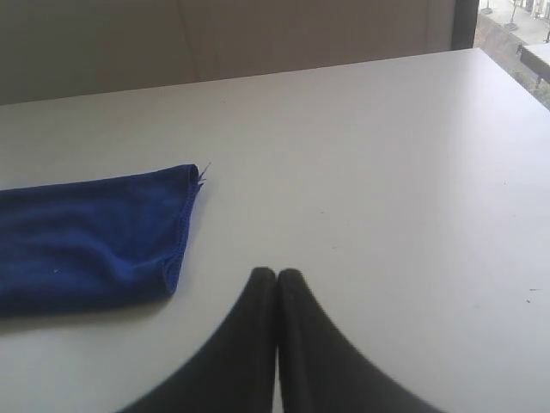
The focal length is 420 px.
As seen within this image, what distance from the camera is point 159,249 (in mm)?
370

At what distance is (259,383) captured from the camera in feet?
0.215

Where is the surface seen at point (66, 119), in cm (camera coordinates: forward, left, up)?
(66.7, 32.4, 10.8)

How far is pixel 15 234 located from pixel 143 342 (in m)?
0.197

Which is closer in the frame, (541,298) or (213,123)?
(541,298)

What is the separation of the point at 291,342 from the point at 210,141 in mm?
479

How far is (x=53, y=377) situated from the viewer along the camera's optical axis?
0.294 m

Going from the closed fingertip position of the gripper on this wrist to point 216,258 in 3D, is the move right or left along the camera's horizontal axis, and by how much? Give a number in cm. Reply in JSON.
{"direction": "left", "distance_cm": 5.1}

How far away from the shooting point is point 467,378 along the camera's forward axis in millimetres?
255

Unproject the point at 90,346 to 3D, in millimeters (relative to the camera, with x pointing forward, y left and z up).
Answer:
(311, 133, -115)

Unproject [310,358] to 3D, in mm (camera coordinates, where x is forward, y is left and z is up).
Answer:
(74, -6, -29)

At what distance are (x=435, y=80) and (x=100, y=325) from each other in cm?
51.8

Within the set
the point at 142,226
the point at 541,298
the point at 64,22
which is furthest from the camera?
the point at 64,22

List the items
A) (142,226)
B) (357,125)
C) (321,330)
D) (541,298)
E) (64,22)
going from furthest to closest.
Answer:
(64,22)
(357,125)
(142,226)
(541,298)
(321,330)

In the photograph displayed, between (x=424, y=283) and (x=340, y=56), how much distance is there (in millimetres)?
681

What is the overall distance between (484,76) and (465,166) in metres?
0.231

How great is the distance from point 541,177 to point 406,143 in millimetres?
133

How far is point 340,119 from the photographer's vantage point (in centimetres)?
54.4

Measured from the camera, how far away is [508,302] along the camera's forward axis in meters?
0.292

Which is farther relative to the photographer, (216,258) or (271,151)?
(271,151)

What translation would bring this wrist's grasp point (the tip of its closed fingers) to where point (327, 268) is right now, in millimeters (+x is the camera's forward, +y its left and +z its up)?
(220, -42, -30)

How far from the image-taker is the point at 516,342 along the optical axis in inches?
10.56

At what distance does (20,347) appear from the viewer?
319 millimetres

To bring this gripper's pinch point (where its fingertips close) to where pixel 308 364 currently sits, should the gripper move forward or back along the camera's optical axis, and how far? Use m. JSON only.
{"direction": "back", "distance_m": 0.048}

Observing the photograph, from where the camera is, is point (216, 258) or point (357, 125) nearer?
point (216, 258)

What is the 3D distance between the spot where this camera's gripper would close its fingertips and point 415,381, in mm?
181

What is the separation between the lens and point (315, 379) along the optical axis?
6.7 centimetres
